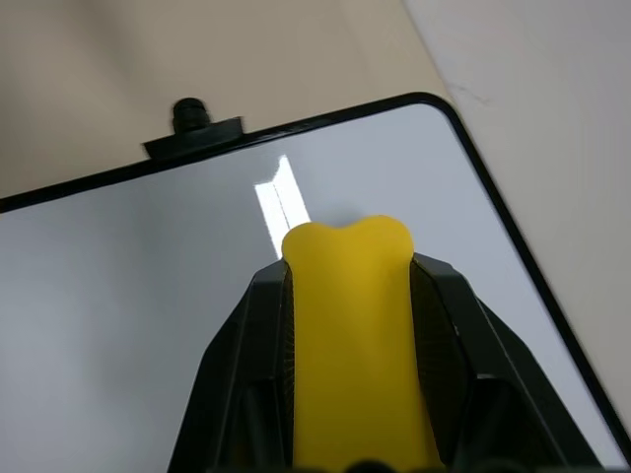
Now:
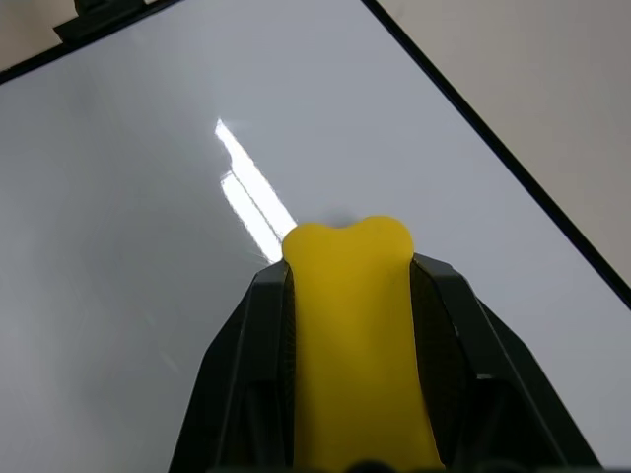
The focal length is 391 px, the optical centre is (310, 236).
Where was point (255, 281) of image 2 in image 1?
on the gripper
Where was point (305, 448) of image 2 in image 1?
moved
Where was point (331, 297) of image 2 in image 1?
moved
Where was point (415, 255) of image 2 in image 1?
on the gripper
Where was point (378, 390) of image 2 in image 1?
moved
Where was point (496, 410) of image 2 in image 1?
on the gripper
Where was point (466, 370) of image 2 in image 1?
on the gripper
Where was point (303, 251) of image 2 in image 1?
moved
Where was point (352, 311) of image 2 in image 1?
moved
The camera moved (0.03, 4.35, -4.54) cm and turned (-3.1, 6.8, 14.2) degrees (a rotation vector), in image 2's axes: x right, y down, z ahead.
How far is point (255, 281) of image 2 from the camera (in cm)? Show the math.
Same point in image 1: it moves with the camera, so can't triangulate
Estimated depth ≈ 8.3 cm
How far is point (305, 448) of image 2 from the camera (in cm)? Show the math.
Same point in image 1: it moved, so can't triangulate
Estimated depth ≈ 7.7 cm
